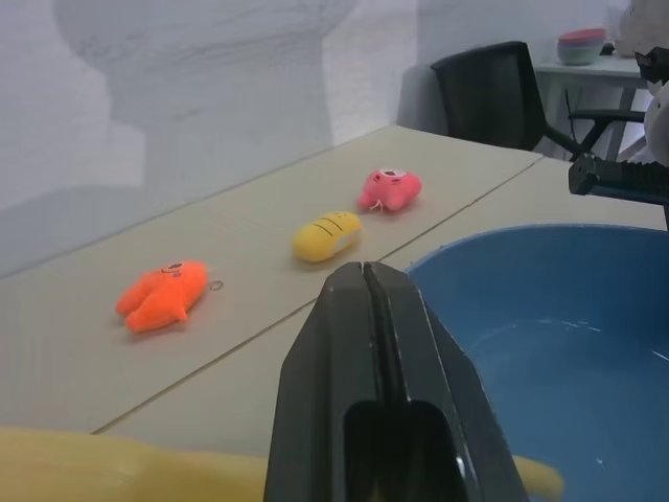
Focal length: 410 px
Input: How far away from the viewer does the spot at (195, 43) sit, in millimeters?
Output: About 612 millimeters.
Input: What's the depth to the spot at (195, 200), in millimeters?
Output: About 699 millimeters.
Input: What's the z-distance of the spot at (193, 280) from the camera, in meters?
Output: About 0.431 meters.
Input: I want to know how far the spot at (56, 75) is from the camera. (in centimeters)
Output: About 53.2 centimeters.
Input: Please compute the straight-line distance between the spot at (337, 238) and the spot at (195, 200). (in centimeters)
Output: About 33.3 centimeters.
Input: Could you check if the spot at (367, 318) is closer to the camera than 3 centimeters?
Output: No.
